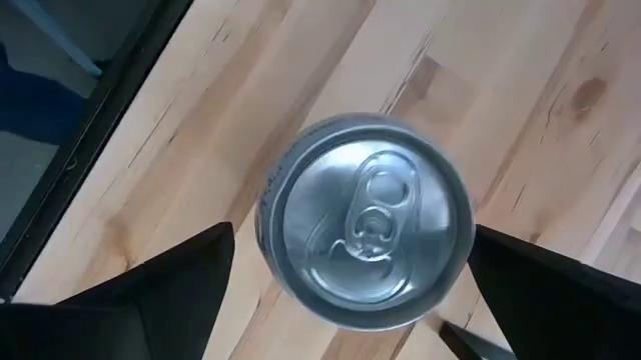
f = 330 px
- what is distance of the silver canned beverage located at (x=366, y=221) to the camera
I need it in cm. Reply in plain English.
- From the lens, the silver canned beverage located at (x=366, y=221) is about 8.8 centimetres away.
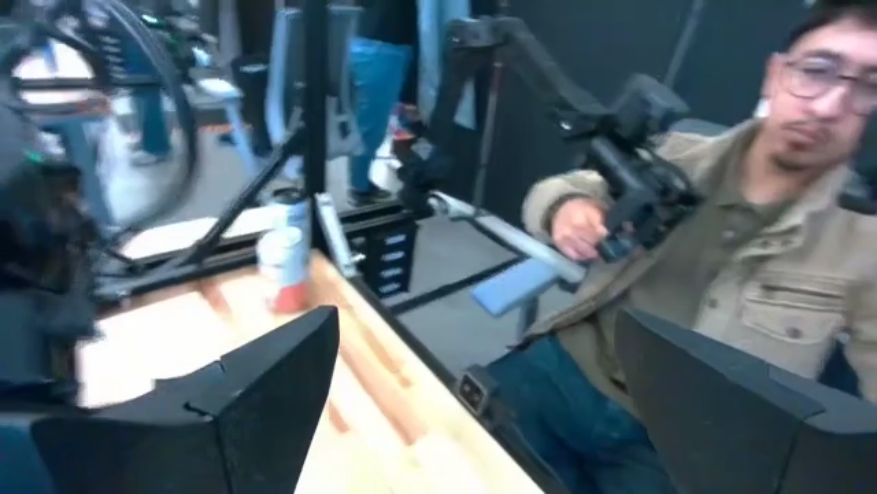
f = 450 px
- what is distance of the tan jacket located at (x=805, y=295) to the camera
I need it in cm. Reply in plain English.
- From the lens, the tan jacket located at (x=805, y=295) is about 62.3 centimetres away.
